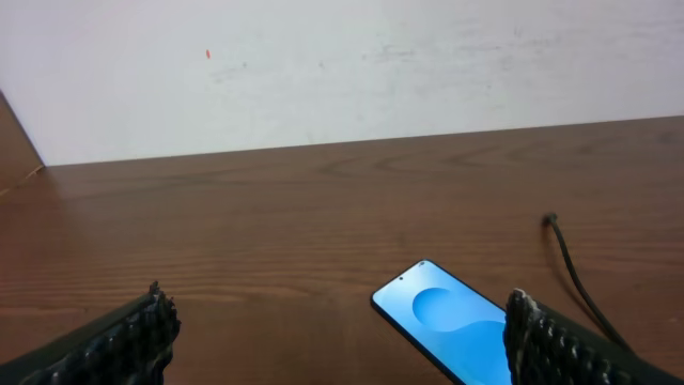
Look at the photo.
Operator question: how far should I jog the arm left/right and up/down to center on the phone? -> I'd say 8.4 cm to the right and 14.1 cm down.
How far must the end effector move forward until its tips are level with the phone? -> 13.2 cm ahead.
